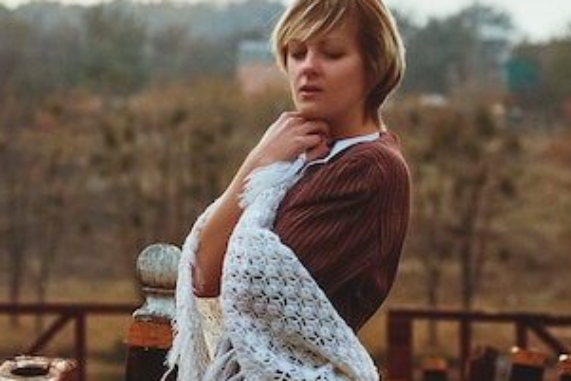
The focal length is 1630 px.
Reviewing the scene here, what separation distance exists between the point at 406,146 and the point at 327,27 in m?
12.6

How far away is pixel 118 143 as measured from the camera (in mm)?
15170

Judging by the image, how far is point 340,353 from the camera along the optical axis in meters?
2.15

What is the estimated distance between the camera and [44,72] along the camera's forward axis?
15442mm

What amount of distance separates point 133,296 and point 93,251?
0.94 m

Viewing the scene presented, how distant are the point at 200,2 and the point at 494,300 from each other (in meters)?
4.01

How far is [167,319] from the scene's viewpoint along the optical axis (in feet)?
9.34

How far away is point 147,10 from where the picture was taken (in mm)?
15869

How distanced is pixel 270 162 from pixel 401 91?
12.6 m

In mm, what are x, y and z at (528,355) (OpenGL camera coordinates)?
(559, -380, -3747)

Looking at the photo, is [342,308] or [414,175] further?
[414,175]

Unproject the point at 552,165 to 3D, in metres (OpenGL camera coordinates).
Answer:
(2.46, 0.23, -14.97)

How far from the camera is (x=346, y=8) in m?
2.18

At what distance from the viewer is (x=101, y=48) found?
15643 millimetres

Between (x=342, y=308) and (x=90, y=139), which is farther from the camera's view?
(x=90, y=139)

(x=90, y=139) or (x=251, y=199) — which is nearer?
(x=251, y=199)

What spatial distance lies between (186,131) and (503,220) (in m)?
3.01

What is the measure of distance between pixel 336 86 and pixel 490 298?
1252cm

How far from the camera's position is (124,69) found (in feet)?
50.8

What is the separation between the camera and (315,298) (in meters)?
2.13

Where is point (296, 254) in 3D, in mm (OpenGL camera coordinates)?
(15, -85, -2146)
